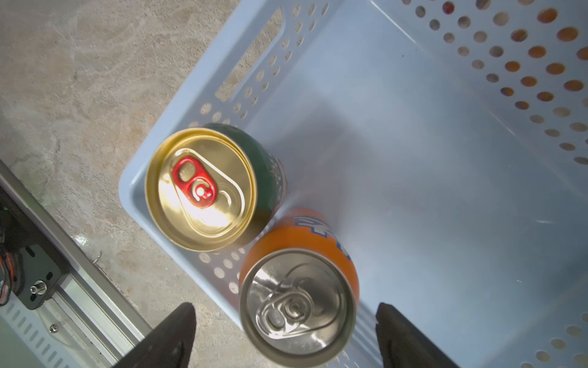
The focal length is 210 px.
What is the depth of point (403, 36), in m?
0.182
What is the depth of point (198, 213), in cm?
10.0
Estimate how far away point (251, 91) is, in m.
0.172
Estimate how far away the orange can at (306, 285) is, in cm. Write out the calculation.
True span ≈ 6.2 cm
Endpoints: (243, 329), (350, 257)
Span in pixels = sqrt((350 - 243)^2 + (329 - 257)^2) = 129 px
Depth = focal length * true span / span in pixels = 210 * 6.2 / 129 = 10.1 cm
